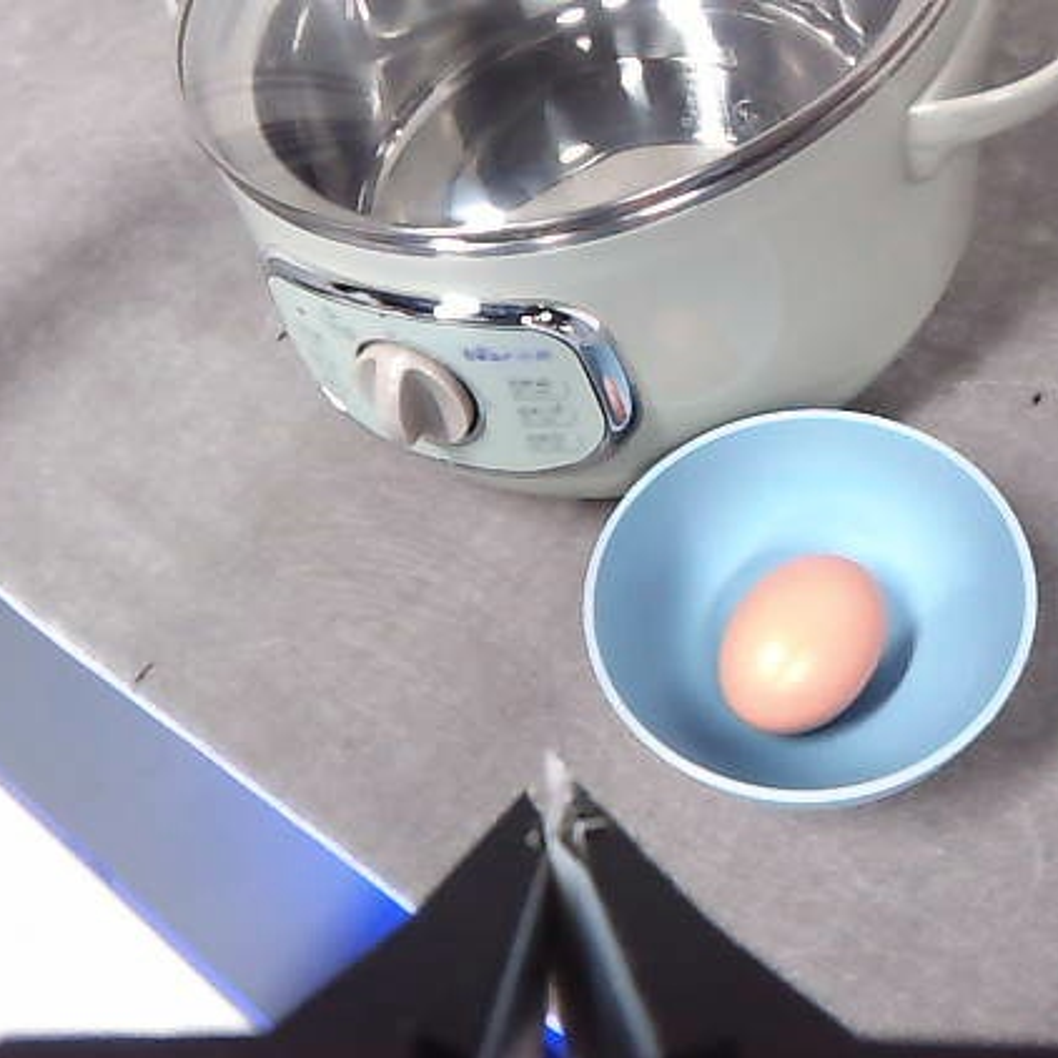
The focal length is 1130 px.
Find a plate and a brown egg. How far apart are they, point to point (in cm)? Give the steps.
Plate: pixel (660, 565), depth ~ 35.0 cm
Brown egg: pixel (803, 643), depth ~ 32.0 cm
Difference across the image ~ 4.4 cm
Depth difference = 35.0 - 32.0 = 3.0 cm
Distance = sqrt(difference across the image**2 + depth difference**2) = sqrt(4.4**2 + 3.0**2) = 5.3 cm
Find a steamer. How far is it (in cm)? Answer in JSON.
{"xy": [788, 277], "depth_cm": 31.1}
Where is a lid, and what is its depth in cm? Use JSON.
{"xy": [565, 99], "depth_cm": 44.2}
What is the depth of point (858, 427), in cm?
33.2
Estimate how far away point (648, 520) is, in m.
0.342
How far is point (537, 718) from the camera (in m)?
0.371
